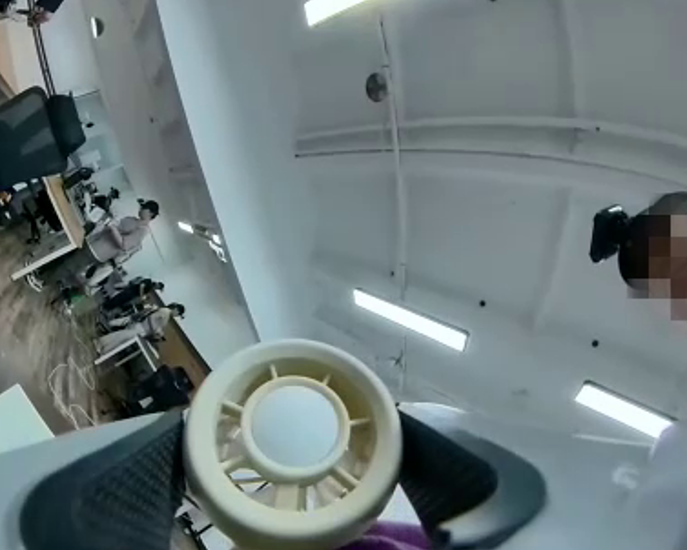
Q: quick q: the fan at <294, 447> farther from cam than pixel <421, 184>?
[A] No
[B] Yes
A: [A]
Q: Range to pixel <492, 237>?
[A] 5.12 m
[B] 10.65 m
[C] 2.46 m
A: [C]
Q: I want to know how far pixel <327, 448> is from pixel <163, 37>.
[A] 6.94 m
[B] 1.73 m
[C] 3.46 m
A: [C]
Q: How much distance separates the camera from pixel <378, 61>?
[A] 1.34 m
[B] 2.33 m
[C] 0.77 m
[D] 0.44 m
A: [B]
